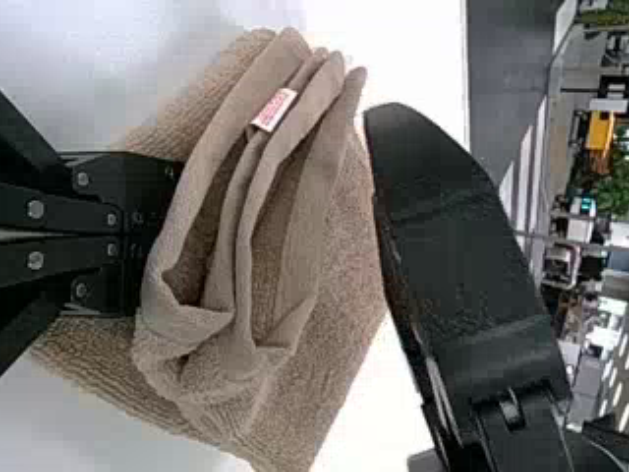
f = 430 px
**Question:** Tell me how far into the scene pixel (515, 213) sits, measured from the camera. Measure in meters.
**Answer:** 5.202 meters

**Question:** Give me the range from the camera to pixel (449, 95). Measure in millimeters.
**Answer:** 459 millimeters

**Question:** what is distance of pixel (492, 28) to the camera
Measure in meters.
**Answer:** 3.340 meters

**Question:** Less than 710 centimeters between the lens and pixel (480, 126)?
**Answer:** yep

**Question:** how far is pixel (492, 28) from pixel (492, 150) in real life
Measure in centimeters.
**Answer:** 109.5 centimeters

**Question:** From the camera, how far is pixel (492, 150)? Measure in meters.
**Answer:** 3.940 meters

